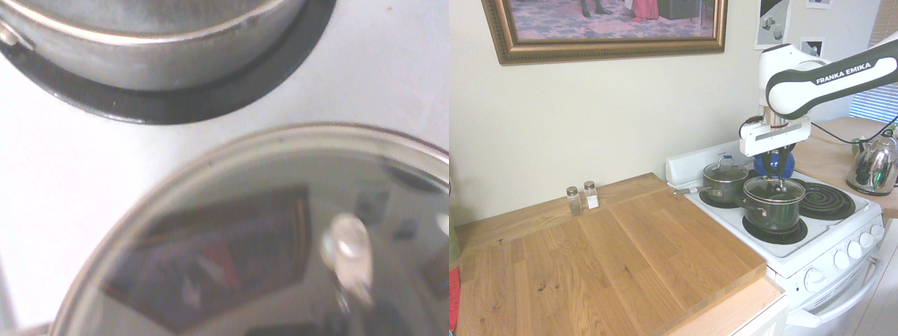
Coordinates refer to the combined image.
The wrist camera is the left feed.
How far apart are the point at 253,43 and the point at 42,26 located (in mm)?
86

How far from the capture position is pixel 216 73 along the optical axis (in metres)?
0.272

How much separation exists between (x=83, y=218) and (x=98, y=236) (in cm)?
1.1

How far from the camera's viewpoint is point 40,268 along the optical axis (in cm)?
28.3

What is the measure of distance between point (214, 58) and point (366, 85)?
3.85 inches

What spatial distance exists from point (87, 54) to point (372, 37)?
154mm

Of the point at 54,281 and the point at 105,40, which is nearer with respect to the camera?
the point at 105,40

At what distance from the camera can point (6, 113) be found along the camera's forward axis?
0.930ft

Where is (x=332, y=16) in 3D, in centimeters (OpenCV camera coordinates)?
(5.5, -7.7, 30.2)

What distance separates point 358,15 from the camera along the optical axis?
0.303 metres

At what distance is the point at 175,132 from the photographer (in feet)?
0.956

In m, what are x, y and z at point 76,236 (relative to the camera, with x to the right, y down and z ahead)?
(-0.068, 0.032, 0.285)

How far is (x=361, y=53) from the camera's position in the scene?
0.994ft

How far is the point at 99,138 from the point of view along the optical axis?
11.34 inches

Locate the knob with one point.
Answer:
(350, 248)

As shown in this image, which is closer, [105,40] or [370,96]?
[105,40]

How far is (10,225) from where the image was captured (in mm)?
283
